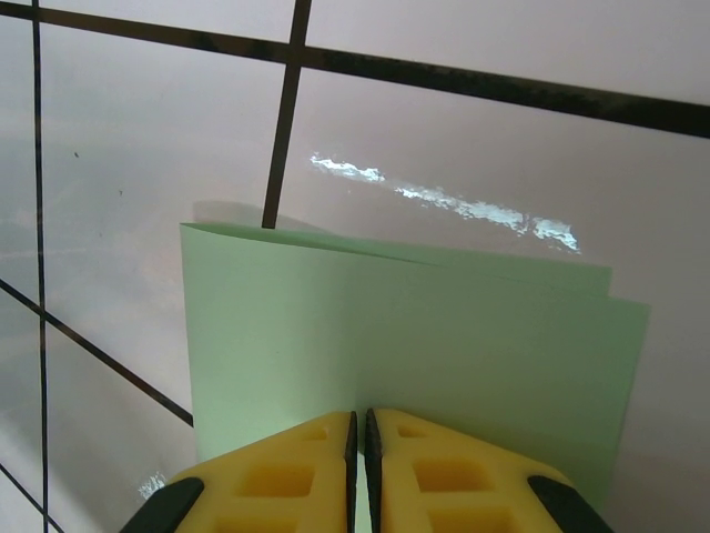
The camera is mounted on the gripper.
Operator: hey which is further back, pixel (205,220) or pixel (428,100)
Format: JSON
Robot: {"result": "pixel (205,220)"}
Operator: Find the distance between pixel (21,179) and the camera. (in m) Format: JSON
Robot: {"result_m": 0.152}
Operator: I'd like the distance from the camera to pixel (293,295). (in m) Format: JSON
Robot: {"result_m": 0.098}
